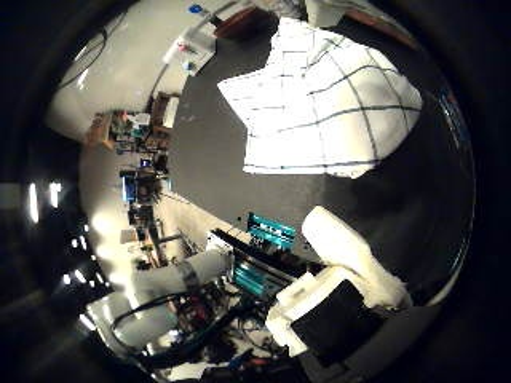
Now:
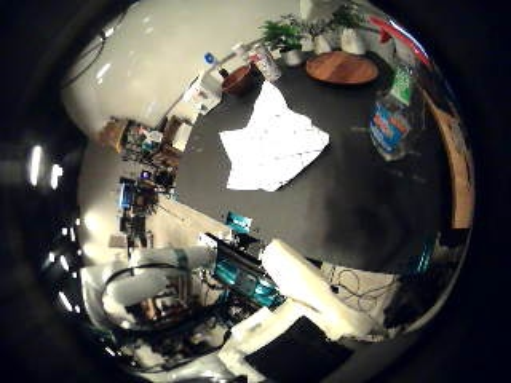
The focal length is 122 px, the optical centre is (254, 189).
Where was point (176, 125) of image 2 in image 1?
[164, 101]
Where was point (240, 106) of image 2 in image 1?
[245, 49]
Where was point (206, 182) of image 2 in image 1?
[206, 163]
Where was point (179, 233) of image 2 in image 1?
[188, 220]
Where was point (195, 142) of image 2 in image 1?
[185, 111]
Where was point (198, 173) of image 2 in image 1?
[193, 150]
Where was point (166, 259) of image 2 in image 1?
[172, 282]
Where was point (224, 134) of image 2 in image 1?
[227, 86]
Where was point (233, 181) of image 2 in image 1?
[257, 157]
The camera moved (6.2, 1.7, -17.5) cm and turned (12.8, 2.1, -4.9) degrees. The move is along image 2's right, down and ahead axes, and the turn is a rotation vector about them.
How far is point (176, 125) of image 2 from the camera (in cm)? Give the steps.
Match in image 1: (164, 101)
Lens distortion: too large to triangulate
Depth by eye: about 117.1 cm
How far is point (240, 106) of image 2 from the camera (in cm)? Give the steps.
Match in image 1: (245, 49)
Lens distortion: too large to triangulate
Depth by eye: about 49.4 cm
